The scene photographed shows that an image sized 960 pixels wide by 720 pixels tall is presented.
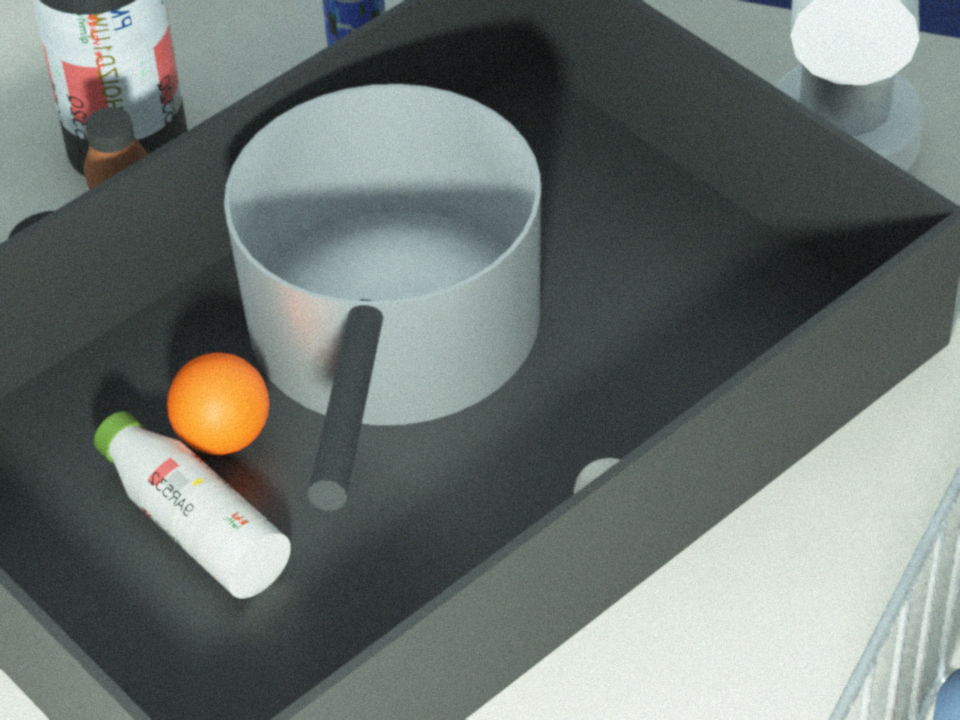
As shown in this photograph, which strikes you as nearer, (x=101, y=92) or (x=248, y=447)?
(x=248, y=447)

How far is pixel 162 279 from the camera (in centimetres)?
167.4

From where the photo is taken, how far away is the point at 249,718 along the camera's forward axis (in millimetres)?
1451

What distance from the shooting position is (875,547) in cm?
152.0

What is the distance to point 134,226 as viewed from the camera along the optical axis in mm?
1625

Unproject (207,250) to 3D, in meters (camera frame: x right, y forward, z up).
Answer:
(-0.184, 1.690, 0.074)

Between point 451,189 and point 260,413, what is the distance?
23.3cm

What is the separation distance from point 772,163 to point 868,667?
0.539 meters

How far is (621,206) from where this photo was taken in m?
1.723

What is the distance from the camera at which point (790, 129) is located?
1.626 m

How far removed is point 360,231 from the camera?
171.1 cm

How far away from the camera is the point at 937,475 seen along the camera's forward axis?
1.556 metres

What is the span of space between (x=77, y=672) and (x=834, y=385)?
50.1 cm

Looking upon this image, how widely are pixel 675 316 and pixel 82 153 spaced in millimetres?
435

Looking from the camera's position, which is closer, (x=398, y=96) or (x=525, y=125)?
(x=398, y=96)

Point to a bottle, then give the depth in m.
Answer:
[194,506], 1.501 m

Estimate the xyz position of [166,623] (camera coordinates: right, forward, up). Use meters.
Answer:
(-0.188, 1.499, -0.158)

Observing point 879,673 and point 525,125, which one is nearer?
point 879,673
